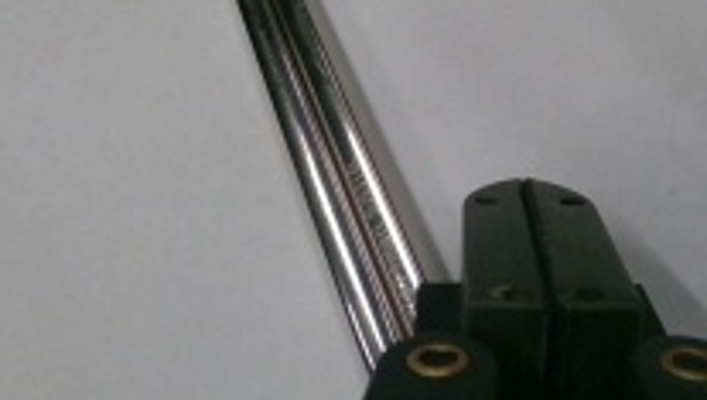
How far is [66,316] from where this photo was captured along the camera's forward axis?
127mm

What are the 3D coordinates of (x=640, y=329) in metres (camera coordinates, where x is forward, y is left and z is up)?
(0.068, -0.027, -0.012)

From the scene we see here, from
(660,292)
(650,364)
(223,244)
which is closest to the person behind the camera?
(650,364)

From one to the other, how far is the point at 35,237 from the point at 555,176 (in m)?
0.088

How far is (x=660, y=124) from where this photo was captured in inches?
4.39

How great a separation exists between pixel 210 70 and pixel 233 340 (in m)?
0.050

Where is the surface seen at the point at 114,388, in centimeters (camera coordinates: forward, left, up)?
(12.0, 3.6, -2.9)

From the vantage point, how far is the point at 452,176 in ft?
0.388

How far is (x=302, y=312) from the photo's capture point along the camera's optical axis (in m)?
0.116

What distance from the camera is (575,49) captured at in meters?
0.120

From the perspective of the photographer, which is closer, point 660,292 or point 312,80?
point 660,292

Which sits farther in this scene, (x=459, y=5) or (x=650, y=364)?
(x=459, y=5)

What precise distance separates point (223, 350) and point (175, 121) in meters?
0.043

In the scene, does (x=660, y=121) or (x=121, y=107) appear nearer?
(x=660, y=121)

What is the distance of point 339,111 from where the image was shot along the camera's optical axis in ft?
0.418

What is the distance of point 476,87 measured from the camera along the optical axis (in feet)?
0.403

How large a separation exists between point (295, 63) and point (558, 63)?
0.046 meters

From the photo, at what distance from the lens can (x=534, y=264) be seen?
76mm

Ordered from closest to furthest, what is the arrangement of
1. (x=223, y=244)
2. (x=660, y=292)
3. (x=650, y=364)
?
1. (x=650, y=364)
2. (x=660, y=292)
3. (x=223, y=244)

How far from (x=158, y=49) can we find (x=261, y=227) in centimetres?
4.3

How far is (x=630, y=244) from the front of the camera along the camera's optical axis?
10.6 cm

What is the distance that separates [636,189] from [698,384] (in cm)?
5.4

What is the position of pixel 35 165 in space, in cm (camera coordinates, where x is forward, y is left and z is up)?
(14.0, 5.6, 0.6)
